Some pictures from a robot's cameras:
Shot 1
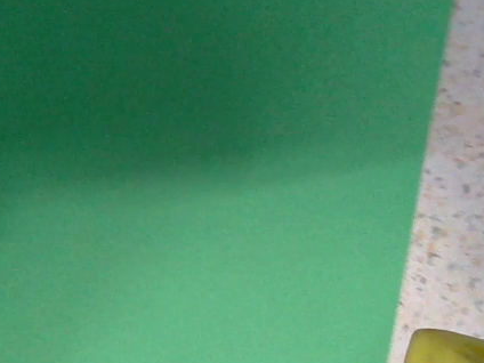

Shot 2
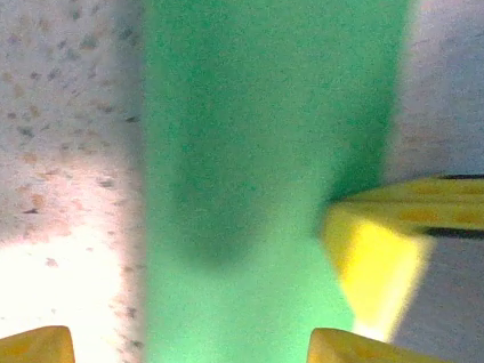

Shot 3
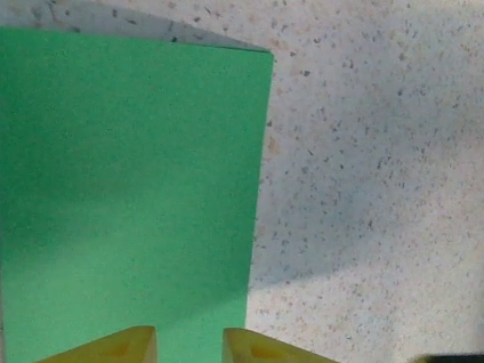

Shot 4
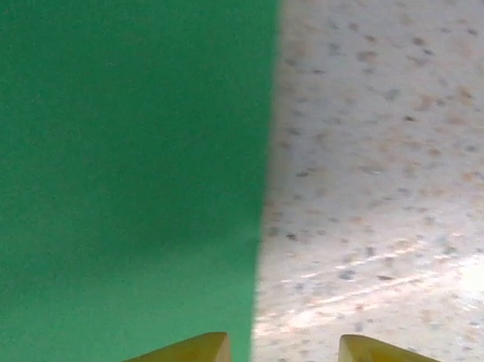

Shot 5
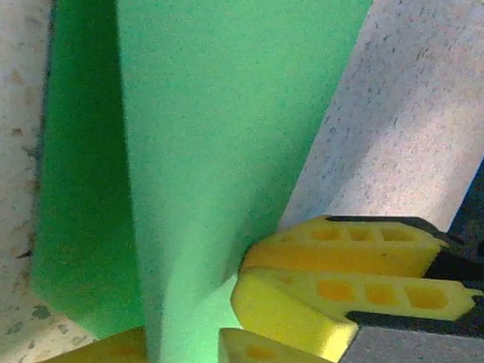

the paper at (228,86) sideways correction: Right by 0.3 in.
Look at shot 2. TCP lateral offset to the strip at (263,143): Right by 0.8 in.
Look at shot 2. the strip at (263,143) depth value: 5.1 in.
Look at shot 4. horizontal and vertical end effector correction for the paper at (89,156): Left by 2.1 in, up by 1.2 in.
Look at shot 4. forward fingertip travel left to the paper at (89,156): 1.7 in.
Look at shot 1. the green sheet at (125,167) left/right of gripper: Left.
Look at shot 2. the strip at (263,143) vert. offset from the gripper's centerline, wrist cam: Up by 1.0 in.
